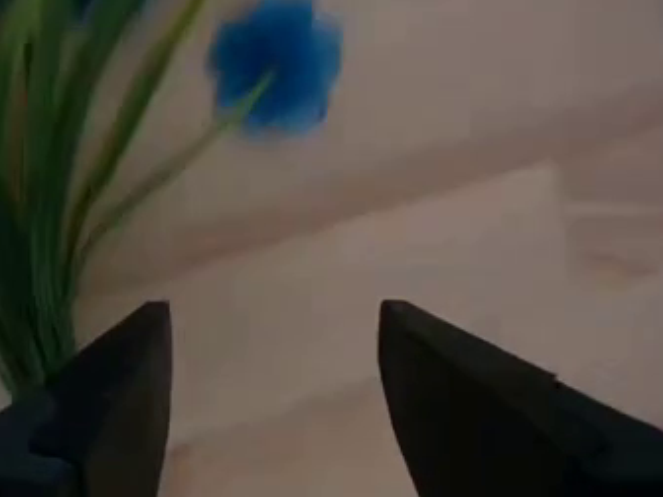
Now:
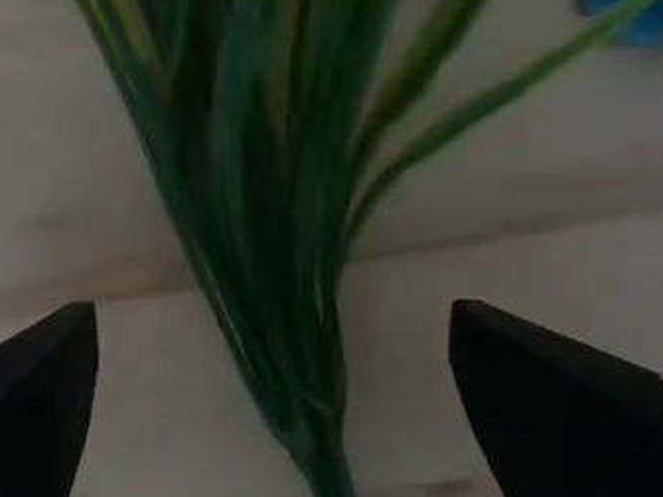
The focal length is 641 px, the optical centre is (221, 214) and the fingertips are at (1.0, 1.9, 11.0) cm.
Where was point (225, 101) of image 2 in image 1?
out of view
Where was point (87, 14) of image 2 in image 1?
out of view
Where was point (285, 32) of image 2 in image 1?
[10, 146]
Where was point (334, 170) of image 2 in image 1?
[56, 235]
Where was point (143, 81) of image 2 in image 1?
out of view
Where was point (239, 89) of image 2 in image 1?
out of view
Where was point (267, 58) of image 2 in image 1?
out of view
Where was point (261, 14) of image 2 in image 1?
out of view
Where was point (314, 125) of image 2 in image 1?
[37, 207]
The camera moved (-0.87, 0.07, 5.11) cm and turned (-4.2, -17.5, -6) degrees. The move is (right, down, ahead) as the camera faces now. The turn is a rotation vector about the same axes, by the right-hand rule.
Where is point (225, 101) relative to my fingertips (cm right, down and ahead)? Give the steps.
Same point in image 1: out of view, so can't triangulate
Depth by eye: about 10.4 cm
Right of the camera = (x - centre x) * depth / focal length = (225 - 221) * 10.4 / 641 = 0.1 cm
Down from the camera = (y - centre y) * depth / focal length = (101 - 214) * 10.4 / 641 = -1.8 cm
Offset = (right, down, depth) - fingertips = (0.1, -1.8, 10.4) - (1.0, 1.9, 11.0) = (-0.9, -3.7, -0.6) cm
Between the fingers? no
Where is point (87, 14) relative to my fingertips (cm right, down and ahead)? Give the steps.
Same point in image 1: out of view, so can't triangulate
Depth by eye: about 11.2 cm
Right of the camera = (x - centre x) * depth / focal length = (87 - 221) * 11.2 / 641 = -2.3 cm
Down from the camera = (y - centre y) * depth / focal length = (14 - 214) * 11.2 / 641 = -3.5 cm
Offset = (right, down, depth) - fingertips = (-2.3, -3.5, 11.2) - (1.0, 1.9, 11.0) = (-3.3, -5.4, 0.2) cm
Between the fingers? no
